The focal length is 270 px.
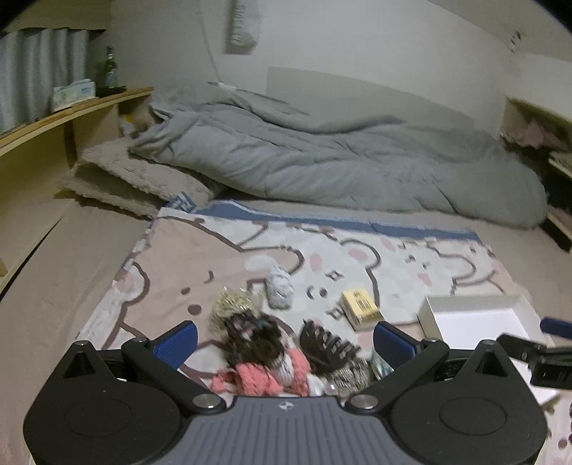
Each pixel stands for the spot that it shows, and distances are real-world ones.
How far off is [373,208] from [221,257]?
517 millimetres

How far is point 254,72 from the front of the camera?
0.999 metres

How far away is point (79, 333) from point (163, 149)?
50.7cm

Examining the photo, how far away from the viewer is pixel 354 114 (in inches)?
40.98

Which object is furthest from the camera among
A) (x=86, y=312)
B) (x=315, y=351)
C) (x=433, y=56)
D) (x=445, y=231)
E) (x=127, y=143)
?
(x=433, y=56)

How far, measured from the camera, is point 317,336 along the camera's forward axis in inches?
14.16

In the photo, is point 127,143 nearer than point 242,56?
Yes

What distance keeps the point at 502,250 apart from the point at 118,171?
1236 millimetres

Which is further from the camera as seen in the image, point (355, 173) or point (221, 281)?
point (355, 173)

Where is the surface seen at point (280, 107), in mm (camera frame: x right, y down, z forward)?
(-20, -654, 1000)

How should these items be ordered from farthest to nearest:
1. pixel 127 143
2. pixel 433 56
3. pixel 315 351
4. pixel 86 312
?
pixel 433 56 → pixel 127 143 → pixel 86 312 → pixel 315 351

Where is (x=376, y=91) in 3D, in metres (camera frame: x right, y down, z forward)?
(0.437, -0.818, 1.043)

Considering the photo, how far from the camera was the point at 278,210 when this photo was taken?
0.755 metres

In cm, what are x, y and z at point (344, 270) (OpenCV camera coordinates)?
(12.4, 1.8, 55.3)

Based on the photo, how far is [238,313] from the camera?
1.243ft

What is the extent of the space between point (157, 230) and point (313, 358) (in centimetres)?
43.6

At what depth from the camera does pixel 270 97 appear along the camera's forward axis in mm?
1048

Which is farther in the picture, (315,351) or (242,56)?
(242,56)

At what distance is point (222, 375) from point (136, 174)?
0.569 meters

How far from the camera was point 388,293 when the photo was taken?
1.682 feet

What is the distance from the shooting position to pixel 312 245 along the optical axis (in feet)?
1.963

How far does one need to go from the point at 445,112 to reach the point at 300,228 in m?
1.182

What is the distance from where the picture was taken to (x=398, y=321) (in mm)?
457
